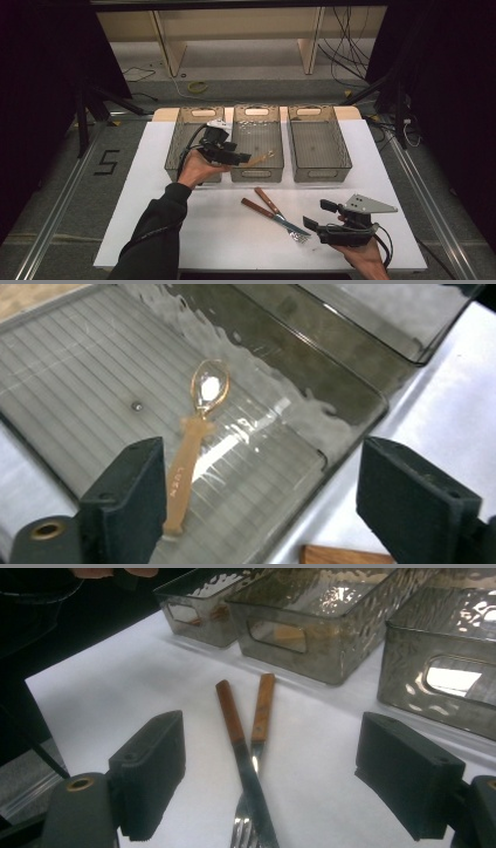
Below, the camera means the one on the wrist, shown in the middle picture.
Q: distance camera the small golden spoon seen at x=194, y=437
Use mm.
A: 233 mm
Q: How far does the point at x=202, y=451 lie from the point of view of this shot (mm)?
A: 236 mm
Q: Give the depth of the point at x=406, y=393 relative to the camera. Use mm.
A: 314 mm
Q: Does the gap between the lens and the point at x=85, y=325 exceed 360 mm?
A: no
Q: What's the distance from my viewpoint to the point at x=2, y=402 (mm)?
A: 222 mm
Q: the depth at the point at x=257, y=435 (mm)?
A: 253 mm
Q: What's the distance to the point at x=353, y=554 from the camera position (mm)?
A: 210 mm
